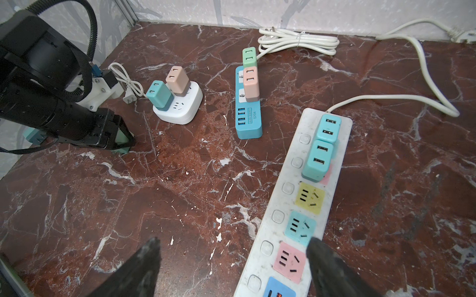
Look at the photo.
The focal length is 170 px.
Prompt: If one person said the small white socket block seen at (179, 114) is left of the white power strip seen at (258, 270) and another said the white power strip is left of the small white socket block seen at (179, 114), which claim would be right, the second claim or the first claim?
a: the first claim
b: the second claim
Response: a

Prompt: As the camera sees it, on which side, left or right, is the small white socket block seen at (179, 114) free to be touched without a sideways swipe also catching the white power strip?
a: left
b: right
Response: a

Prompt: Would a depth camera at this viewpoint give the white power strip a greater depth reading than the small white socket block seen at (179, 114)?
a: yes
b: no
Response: b

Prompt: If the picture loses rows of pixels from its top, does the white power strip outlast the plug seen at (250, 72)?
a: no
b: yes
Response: b

